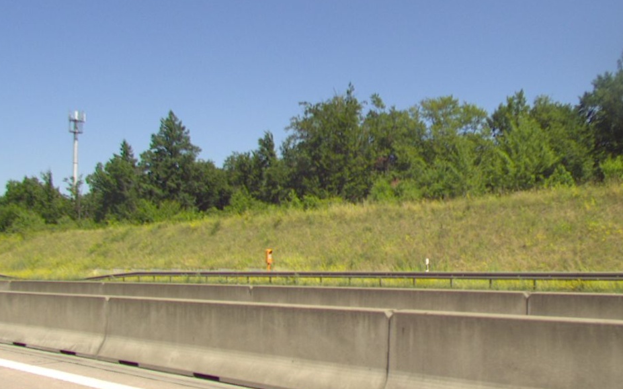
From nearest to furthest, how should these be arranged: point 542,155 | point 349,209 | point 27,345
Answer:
point 27,345 < point 542,155 < point 349,209

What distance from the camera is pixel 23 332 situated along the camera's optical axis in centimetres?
1323

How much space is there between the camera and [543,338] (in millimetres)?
5659

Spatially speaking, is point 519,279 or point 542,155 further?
point 542,155

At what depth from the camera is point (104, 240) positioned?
69.8m

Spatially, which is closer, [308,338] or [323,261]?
[308,338]

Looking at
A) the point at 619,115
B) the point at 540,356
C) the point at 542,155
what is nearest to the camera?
the point at 540,356

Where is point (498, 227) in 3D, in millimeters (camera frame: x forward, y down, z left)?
(36185, 1764, -10295)

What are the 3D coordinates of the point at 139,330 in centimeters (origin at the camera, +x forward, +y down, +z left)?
(1029, 202, 261)

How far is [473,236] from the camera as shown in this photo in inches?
1436

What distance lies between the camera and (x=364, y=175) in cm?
7936

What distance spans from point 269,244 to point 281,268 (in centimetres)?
599

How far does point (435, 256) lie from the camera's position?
117 ft

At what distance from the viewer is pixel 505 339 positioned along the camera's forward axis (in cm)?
600

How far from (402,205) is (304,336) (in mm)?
42362

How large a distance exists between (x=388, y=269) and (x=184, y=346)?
2571 centimetres

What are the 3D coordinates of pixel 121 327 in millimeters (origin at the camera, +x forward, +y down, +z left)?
(10734, 2057, 2997)

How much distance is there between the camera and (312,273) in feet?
131

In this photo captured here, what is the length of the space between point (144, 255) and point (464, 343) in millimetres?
55832

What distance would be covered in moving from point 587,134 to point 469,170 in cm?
3617

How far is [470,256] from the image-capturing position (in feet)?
114

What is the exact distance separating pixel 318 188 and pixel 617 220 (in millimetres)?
47430

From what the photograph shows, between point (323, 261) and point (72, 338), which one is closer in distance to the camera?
point (72, 338)
